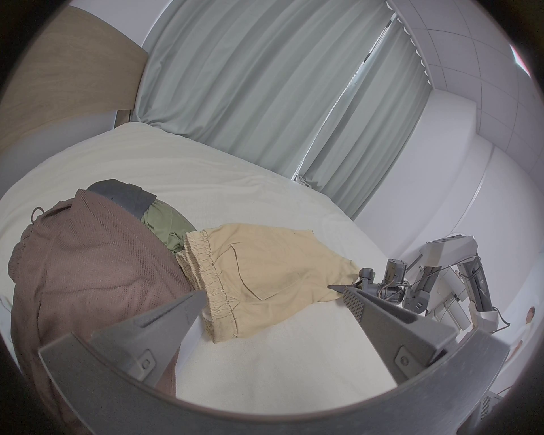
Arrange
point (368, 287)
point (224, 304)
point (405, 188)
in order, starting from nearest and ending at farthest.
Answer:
point (224, 304) < point (368, 287) < point (405, 188)

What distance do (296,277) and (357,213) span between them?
86.73 inches

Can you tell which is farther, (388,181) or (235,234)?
(388,181)

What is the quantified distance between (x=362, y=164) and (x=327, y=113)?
2.705 feet

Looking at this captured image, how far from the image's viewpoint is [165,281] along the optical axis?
15.0 cm

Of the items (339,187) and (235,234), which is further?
(339,187)

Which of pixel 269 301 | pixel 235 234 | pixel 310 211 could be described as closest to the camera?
pixel 269 301

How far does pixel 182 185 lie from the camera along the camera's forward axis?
401 mm

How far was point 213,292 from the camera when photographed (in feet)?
0.524

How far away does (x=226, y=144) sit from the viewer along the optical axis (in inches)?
40.72

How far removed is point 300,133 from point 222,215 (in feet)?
3.635

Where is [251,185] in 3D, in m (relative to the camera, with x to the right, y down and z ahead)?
(-0.098, -0.152, 0.687)

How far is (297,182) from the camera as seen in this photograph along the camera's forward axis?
1457mm

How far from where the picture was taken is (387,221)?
175.0cm

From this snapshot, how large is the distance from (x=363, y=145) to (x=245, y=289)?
1.840m

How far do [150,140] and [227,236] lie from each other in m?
0.726

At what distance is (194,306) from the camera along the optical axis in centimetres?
7.7

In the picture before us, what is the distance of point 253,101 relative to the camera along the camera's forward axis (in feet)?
2.916

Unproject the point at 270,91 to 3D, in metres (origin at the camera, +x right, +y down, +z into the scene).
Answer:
(-0.008, -0.916, 0.867)

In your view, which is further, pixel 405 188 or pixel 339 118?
pixel 405 188

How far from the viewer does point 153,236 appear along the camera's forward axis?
0.191 metres

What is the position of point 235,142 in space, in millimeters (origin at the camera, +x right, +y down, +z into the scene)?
(-287, -587, 1054)

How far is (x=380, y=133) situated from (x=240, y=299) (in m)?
2.071
